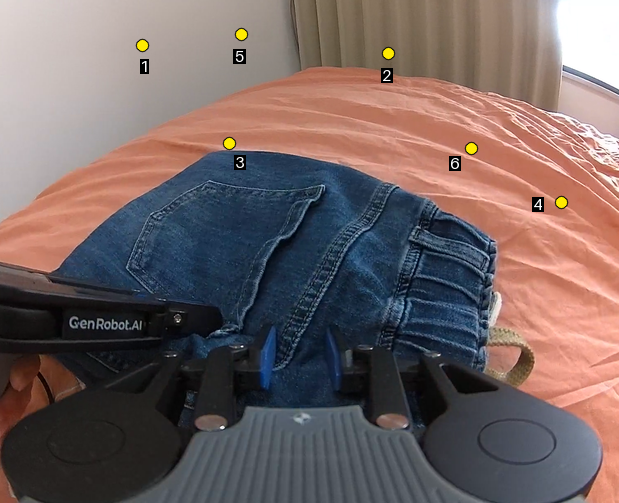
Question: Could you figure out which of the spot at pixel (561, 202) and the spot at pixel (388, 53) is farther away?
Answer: The spot at pixel (388, 53)

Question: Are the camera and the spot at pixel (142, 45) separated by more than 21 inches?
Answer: Yes

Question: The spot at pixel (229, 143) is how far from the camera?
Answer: 15.0 inches

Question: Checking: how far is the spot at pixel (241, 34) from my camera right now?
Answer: 44.7 inches

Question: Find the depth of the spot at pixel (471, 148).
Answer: 14.1 inches

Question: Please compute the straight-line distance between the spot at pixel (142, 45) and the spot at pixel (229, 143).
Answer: 33.9 inches

